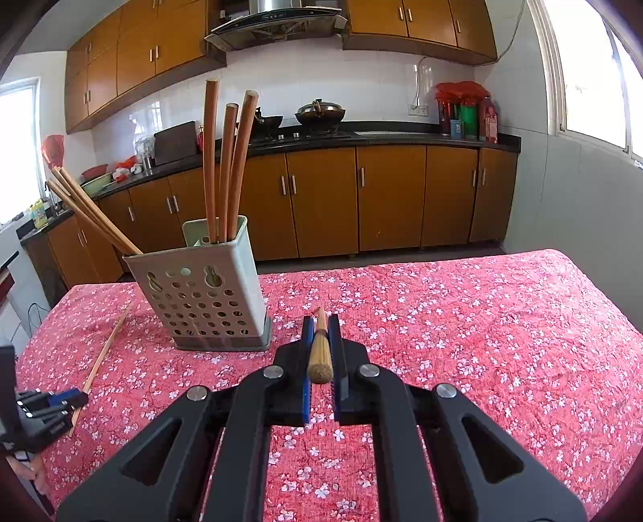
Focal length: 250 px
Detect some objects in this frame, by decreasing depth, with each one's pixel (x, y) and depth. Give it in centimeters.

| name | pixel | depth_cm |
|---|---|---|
| black cutting board | [175, 143] | 157.5 |
| metal pot with lid | [319, 113] | 126.4 |
| red plastic bag | [468, 93] | 124.7 |
| grey plastic utensil holder | [208, 297] | 22.3 |

